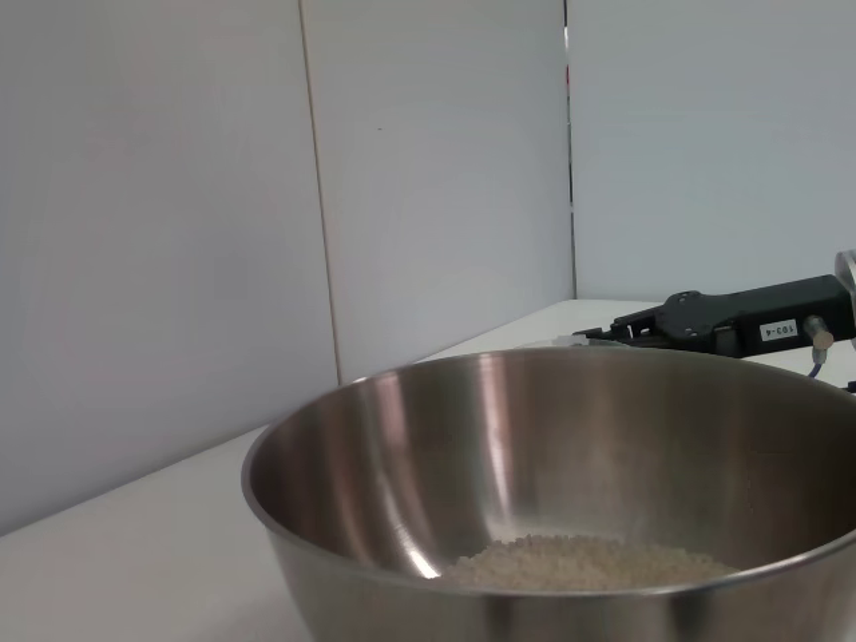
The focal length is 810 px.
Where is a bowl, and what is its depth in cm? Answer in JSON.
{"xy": [562, 440], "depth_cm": 38.3}
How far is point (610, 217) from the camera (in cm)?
91.0
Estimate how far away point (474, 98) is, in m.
0.77
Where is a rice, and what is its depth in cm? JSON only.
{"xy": [577, 565], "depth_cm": 35.7}
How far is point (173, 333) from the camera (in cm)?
52.7
